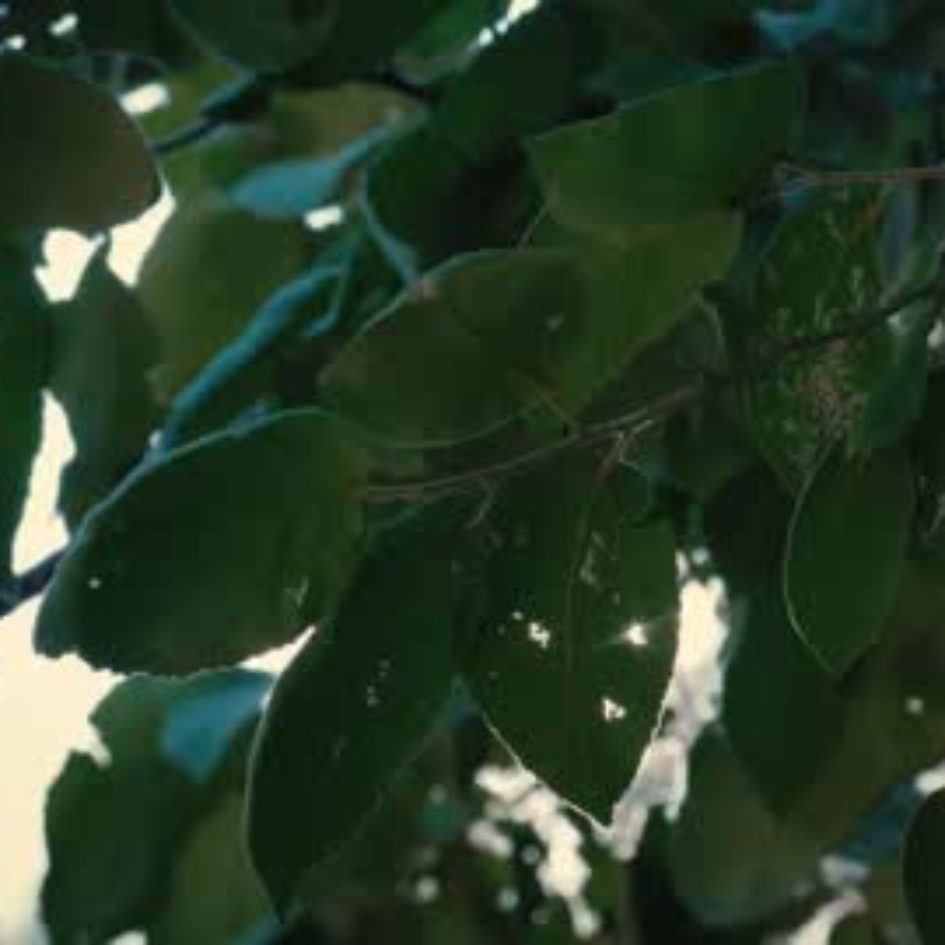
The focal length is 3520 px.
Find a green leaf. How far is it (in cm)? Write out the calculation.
Pixel: (519, 330)
Opposite edges: (330, 404), (736, 246)
Size in the image = sqrt((736 - 330)**2 + (404 - 246)**2) = 436 px
Actual size ~ 8.5 cm
Distance = focal length * actual size / size in the image = 3520 * 8.5 / 436 = 68.6 cm
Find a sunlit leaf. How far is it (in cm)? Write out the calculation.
Pixel: (358, 701)
Opposite edges: (267, 890), (453, 509)
Size in the image = sqrt((453 - 267)**2 + (890 - 509)**2) = 424 px
Actual size ~ 8.3 cm
Distance = focal length * actual size / size in the image = 3520 * 8.3 / 424 = 68.9 cm
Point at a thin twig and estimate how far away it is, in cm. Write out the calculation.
Pixel: (540, 453)
Opposite edges: (365, 498), (708, 390)
Size in the image = sqrt((708 - 365)**2 + (498 - 390)**2) = 360 px
Actual size ~ 7.2 cm
Distance = focal length * actual size / size in the image = 3520 * 7.2 / 360 = 70.4 cm
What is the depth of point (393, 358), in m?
0.680
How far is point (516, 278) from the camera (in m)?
0.673
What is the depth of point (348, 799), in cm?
68.3
